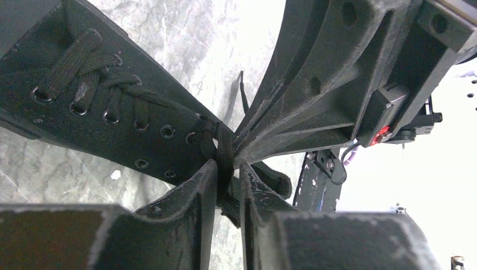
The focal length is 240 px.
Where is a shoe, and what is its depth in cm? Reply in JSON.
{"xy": [112, 132], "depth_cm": 14.1}
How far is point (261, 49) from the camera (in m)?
0.319
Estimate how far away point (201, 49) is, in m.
0.248
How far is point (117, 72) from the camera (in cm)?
14.1
